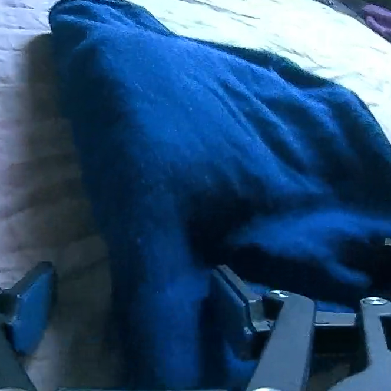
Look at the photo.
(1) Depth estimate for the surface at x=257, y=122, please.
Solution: 23.4 centimetres
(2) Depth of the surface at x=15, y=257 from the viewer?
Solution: 16.0 centimetres
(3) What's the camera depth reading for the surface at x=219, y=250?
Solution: 18.1 centimetres
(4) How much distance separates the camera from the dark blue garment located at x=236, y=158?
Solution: 19.5 centimetres
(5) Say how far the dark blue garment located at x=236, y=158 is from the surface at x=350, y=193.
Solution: 8.4 centimetres
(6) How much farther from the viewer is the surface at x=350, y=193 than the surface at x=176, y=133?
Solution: 5.8 centimetres
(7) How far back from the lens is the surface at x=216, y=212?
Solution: 17.8 centimetres
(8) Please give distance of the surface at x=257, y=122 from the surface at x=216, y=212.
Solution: 7.7 centimetres
